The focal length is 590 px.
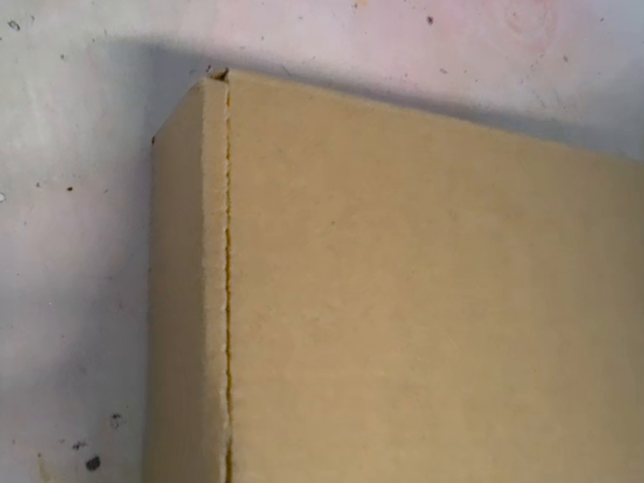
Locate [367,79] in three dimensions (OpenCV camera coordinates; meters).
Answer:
(0.014, -0.055, 0.227)

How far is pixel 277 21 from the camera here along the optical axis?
0.209 m

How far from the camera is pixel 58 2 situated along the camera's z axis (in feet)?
0.535

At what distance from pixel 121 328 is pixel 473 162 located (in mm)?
109

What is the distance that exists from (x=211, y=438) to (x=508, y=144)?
123 mm

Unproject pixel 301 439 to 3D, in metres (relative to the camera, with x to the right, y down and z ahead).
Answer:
(-0.006, 0.041, 0.133)

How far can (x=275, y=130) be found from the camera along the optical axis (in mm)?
146

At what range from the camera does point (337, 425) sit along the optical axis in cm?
13.9

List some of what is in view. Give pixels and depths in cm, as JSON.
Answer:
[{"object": "lid", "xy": [490, 385], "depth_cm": 16.9}]

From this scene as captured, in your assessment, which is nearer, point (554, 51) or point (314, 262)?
point (314, 262)

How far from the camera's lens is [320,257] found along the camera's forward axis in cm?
14.6

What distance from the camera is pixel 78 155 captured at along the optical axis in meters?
0.158

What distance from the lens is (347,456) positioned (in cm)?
13.9

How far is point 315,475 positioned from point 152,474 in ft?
0.142

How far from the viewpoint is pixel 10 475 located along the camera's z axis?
0.434 ft

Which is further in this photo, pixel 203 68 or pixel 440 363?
pixel 203 68
